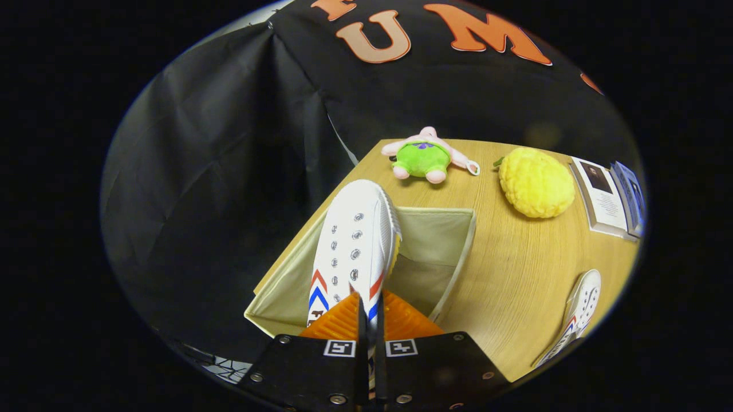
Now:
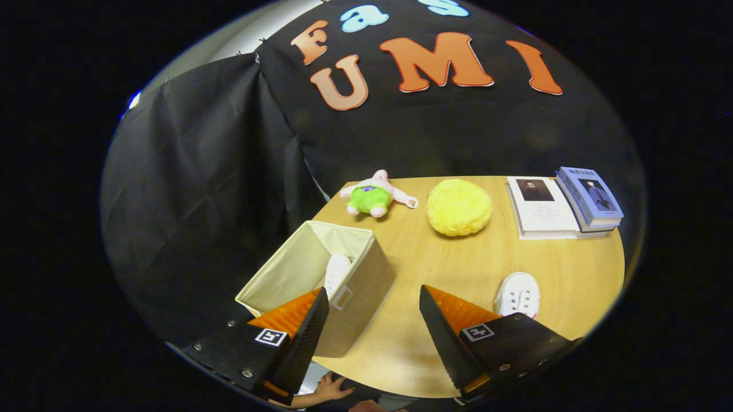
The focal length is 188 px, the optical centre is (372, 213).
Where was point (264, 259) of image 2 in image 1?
[280, 231]
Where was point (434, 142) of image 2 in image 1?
[489, 103]
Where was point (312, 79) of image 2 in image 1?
[339, 33]
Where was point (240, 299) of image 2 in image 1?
[253, 311]
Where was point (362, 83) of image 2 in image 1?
[404, 36]
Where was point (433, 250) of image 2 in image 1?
[510, 232]
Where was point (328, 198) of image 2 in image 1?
[355, 156]
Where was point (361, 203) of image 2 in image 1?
[413, 164]
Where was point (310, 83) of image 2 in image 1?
[336, 38]
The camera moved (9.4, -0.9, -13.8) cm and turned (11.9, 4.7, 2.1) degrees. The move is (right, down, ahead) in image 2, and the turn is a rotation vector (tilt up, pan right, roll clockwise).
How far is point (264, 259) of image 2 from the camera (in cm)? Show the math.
Match in image 1: (280, 231)
Lens distortion: too large to triangulate
Depth ≈ 92.4 cm
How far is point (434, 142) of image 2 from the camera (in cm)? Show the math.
Match in image 1: (489, 103)
Lens distortion: too large to triangulate
Depth ≈ 69.7 cm
